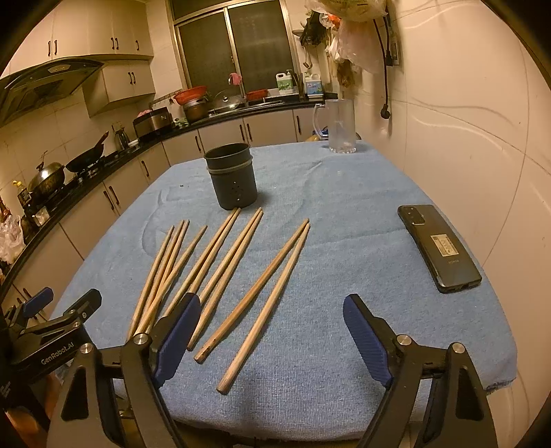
distance camera the wooden chopsticks seen at (220, 262)
Answer in m. Reply in plain English.
Maybe 0.267 m.

What is the distance between the black phone seen at (439, 246) and the wooden chopsticks seen at (220, 262), measured point to point? Answer in m. Reply in plain English.
roughly 0.287 m

Looking at this photo, what's the depth of the black phone seen at (439, 246)? Answer in m. Reply in plain English.
Its depth is about 0.206 m.

how much further back is the spot at pixel (219, 114) compared to the spot at pixel (161, 286)
Answer in m. Reply in plain English.
It's 1.336 m farther away.

